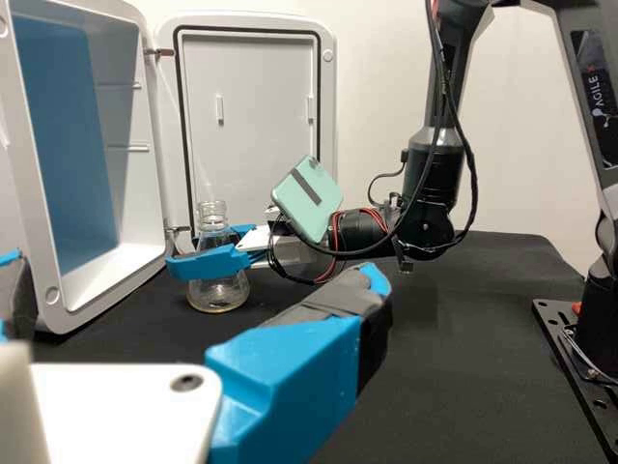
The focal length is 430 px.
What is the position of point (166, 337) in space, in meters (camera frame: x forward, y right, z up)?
(0.487, -0.157, -0.117)

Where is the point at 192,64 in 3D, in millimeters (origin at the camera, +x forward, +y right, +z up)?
(619, -162, 240)

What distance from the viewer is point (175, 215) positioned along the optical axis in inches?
26.64

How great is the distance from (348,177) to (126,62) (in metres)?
0.43

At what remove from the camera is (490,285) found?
611 millimetres

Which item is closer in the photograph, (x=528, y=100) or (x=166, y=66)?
(x=166, y=66)

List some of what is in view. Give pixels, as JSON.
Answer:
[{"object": "glass conical flask", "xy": [219, 292]}]

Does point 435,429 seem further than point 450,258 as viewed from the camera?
No

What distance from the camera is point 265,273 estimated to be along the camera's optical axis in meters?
0.66

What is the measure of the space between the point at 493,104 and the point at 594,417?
56.1 cm

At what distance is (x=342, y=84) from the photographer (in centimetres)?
79.7

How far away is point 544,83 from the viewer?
742mm

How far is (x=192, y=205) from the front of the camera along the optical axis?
0.68 m

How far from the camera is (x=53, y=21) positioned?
524mm

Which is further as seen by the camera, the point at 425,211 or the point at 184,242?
the point at 184,242

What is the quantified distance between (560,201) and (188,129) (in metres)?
0.66

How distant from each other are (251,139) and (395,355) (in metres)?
0.39

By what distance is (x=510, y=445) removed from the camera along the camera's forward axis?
1.113ft
